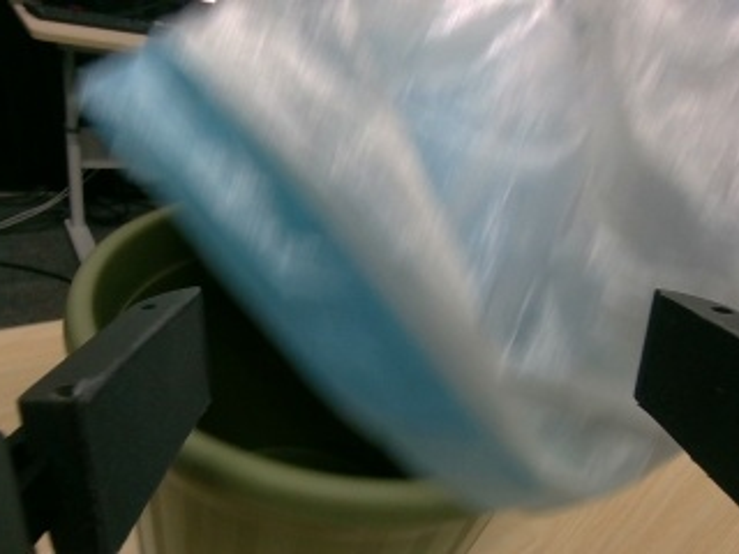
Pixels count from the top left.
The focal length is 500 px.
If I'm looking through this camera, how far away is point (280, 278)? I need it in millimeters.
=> The camera is 124 millimeters from point (280, 278).
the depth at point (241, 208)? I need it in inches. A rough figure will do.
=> Looks like 5 inches.
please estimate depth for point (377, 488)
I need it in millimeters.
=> 133 millimeters.
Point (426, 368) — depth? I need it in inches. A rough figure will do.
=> It's about 5 inches away.
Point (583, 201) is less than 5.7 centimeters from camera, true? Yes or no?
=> No
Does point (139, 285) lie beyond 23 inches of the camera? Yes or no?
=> No
